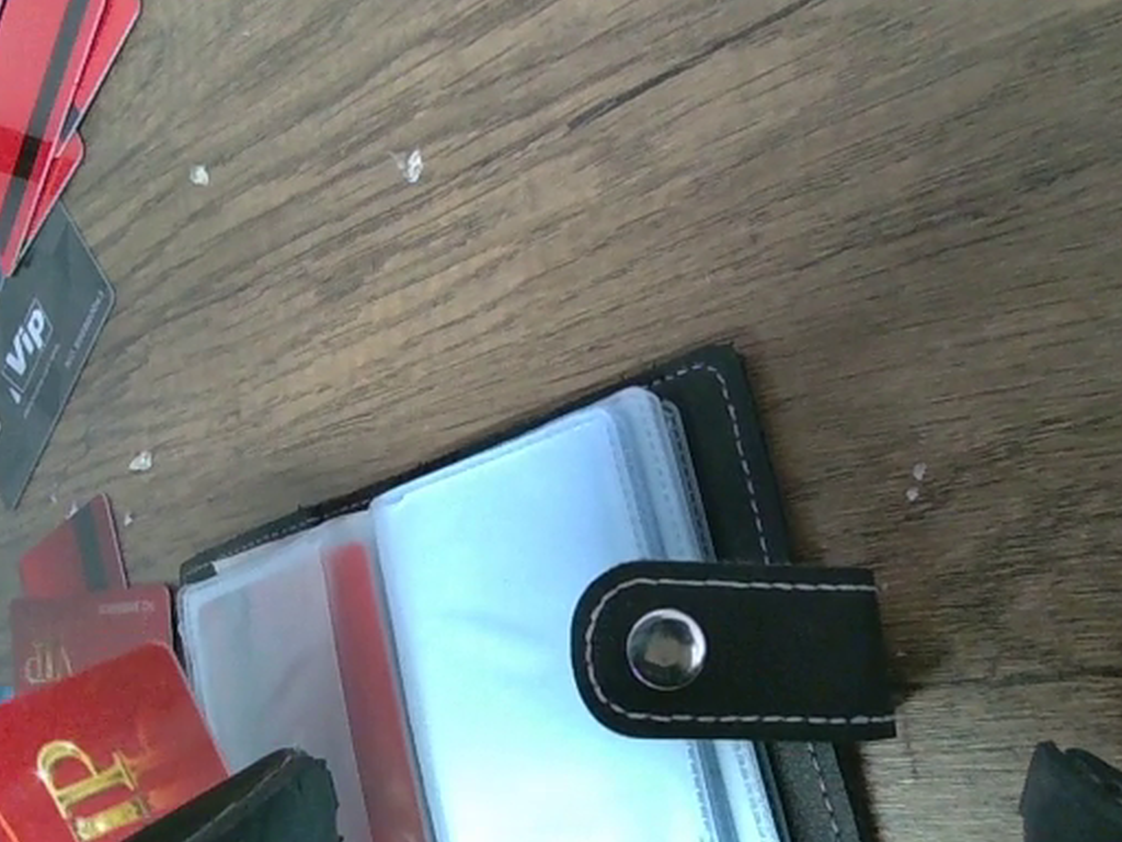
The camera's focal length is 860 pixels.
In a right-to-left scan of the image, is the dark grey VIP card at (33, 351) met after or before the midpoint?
after
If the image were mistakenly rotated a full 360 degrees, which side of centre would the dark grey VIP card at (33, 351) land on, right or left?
left
